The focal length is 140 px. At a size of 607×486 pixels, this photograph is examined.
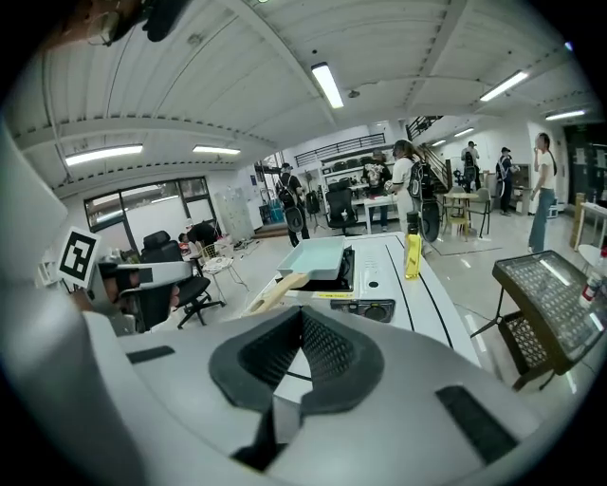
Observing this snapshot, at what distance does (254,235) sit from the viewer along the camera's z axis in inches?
193.65

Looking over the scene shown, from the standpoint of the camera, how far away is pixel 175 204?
3198 millimetres

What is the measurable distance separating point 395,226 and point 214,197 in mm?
5122

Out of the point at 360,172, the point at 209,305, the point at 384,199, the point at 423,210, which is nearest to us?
the point at 423,210

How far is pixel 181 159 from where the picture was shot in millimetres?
2750

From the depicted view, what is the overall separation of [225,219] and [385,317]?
4.904 metres

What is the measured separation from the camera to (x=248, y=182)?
5399 mm

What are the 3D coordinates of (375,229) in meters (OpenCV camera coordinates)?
(1.517, -0.193, 2.820)

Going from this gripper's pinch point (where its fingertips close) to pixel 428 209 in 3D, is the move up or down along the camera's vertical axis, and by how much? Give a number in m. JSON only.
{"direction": "up", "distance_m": 0.355}

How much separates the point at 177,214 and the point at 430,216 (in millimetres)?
5293

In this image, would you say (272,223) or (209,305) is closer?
(209,305)

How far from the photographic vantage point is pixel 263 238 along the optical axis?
15.343ft

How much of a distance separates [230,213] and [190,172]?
1.759 metres

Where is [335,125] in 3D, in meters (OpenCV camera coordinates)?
(0.833, -2.901, 3.085)

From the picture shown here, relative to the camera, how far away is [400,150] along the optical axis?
1.338m

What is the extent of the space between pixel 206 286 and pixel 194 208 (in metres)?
3.494

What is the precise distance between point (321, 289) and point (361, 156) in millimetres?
3564

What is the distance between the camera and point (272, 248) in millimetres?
3586

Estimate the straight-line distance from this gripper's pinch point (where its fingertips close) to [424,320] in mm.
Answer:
328

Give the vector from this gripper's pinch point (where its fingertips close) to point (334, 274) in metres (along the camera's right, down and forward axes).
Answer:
(0.078, 0.029, 0.208)

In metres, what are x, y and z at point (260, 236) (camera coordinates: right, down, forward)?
(-1.463, -0.055, 4.801)

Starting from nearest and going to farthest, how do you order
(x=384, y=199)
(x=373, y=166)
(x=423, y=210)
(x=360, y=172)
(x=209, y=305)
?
(x=423, y=210) < (x=209, y=305) < (x=384, y=199) < (x=373, y=166) < (x=360, y=172)

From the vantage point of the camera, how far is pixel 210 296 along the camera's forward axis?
1.848 meters

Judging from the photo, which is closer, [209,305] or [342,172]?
[209,305]

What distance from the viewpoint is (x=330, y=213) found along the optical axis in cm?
276.0

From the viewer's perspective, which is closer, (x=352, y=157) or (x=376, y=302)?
(x=376, y=302)

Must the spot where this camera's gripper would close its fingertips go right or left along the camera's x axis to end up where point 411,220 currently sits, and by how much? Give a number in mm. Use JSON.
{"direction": "right", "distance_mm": 309}
